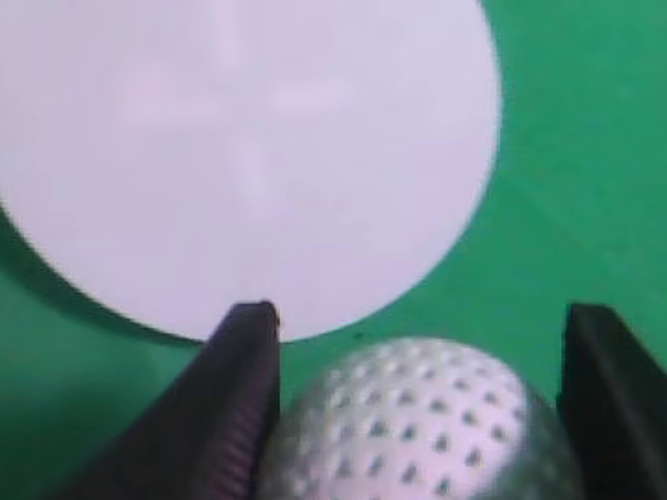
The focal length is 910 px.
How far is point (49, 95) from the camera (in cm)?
21.0
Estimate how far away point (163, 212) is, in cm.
21.1
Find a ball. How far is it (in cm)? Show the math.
Pixel: (421, 476)
Opposite edges: (264, 475), (575, 475)
Apparent size = 575 - 264 = 311 px
Actual size ~ 3.3 cm
Distance = focal length * actual size / apparent size = 910 * 3.3 / 311 = 9.7 cm
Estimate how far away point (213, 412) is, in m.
0.09
